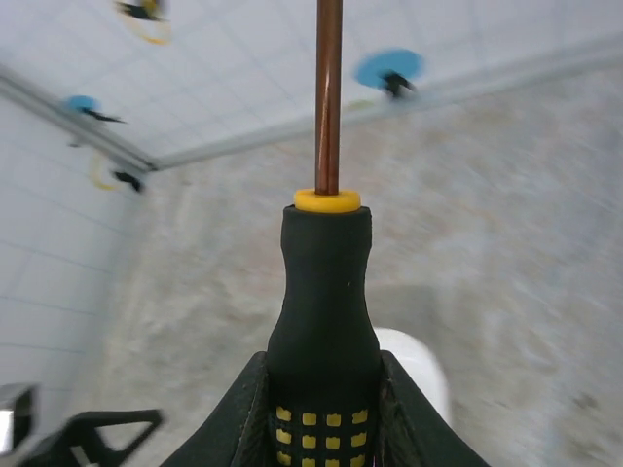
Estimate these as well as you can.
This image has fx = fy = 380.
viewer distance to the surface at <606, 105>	353 mm
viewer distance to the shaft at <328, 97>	79 mm
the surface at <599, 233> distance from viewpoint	318 mm
